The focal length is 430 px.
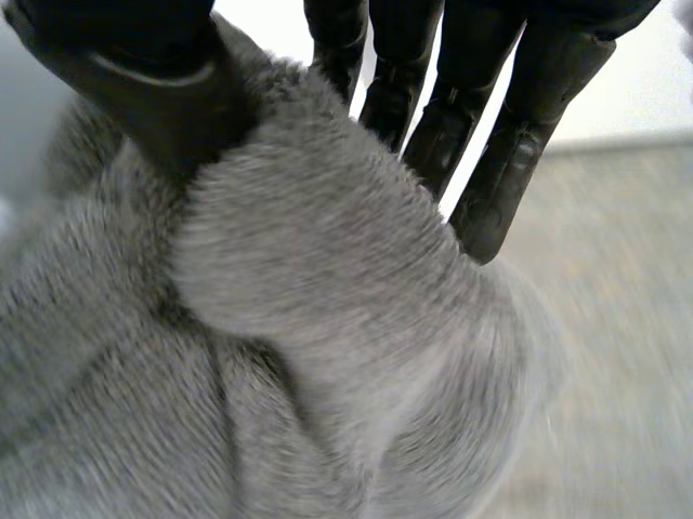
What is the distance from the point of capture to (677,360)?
1.867 ft

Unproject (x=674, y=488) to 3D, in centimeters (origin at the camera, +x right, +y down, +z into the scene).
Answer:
(39.5, 27.8, 50.5)

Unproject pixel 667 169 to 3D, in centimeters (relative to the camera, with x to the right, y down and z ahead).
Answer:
(54.8, -14.6, 71.2)

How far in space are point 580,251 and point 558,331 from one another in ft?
0.485

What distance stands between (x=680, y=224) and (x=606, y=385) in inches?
11.33

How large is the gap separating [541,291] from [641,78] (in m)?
0.375

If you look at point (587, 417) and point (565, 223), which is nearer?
point (587, 417)

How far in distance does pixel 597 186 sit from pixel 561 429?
42.7 cm

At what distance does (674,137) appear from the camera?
2.384 feet

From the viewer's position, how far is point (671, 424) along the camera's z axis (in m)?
0.536

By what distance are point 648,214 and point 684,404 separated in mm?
302

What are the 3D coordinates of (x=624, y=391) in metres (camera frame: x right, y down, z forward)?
(0.383, 0.185, 0.575)

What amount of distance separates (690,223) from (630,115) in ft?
0.685

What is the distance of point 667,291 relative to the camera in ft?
2.022

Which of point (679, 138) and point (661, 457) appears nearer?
point (661, 457)

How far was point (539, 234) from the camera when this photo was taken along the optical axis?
749 mm

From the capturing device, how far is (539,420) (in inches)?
23.61

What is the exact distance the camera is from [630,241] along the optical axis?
2.216ft

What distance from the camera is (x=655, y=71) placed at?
663 millimetres

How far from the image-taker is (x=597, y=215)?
28.42 inches

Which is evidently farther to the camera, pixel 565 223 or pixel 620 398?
pixel 565 223
